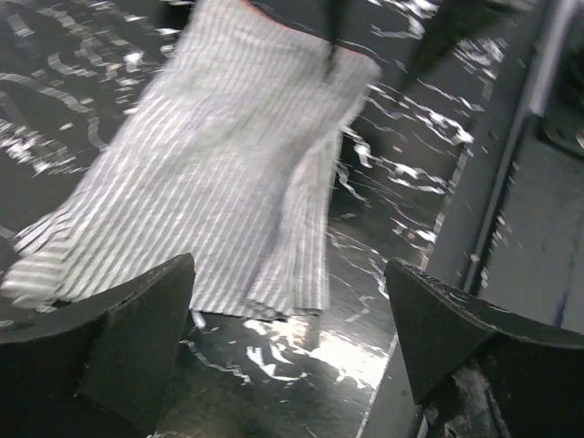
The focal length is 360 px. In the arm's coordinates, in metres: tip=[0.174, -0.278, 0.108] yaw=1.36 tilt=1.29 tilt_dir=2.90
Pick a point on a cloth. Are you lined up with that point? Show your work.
Cloth: pixel (217, 172)
Spot straight below the gripper: (277, 302)
Gap right in the picture ~ -0.046 m
Gap up in the picture ~ 0.094 m
Picture right, in the arm's axes = (cos(yaw), sin(yaw)) = (cos(1.36), sin(1.36)) = (0.209, 0.978)
Picture up, in the arm's axes = (-sin(yaw), cos(yaw)) = (-0.978, 0.209)
Move = gap right * picture right + gap up * picture up = -0.046 * (0.209, 0.978) + 0.094 * (-0.978, 0.209) = (-0.102, -0.025) m
Target = tip + move = (0.174, -0.278) + (-0.102, -0.025) = (0.072, -0.303) m
Distance to move = sqrt((-0.102)**2 + (-0.025)**2) = 0.105 m
Lined up (within 0.02 m)? 0.105 >= 0.02, so no
